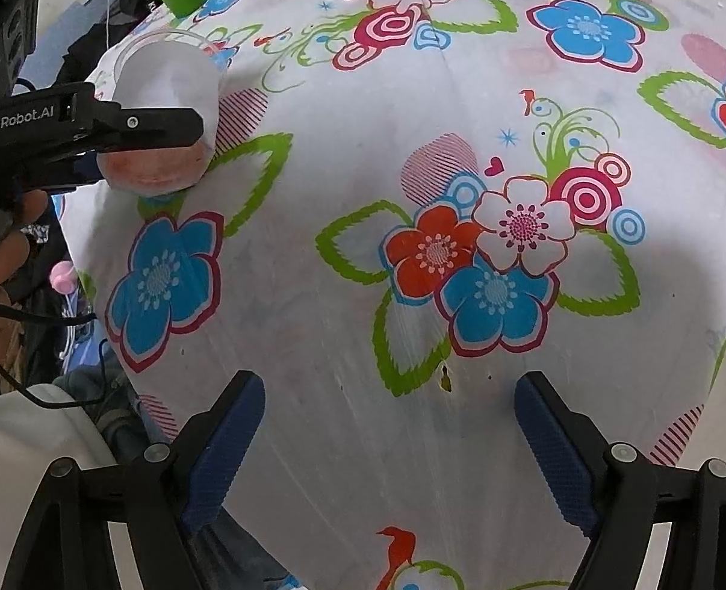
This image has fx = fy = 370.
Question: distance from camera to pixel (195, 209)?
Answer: About 182 mm.

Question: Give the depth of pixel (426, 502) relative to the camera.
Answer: 111 mm.

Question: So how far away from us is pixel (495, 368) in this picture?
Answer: Pixel (495, 368) sits about 119 mm away.

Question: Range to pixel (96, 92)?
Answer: Pixel (96, 92) sits about 318 mm away.

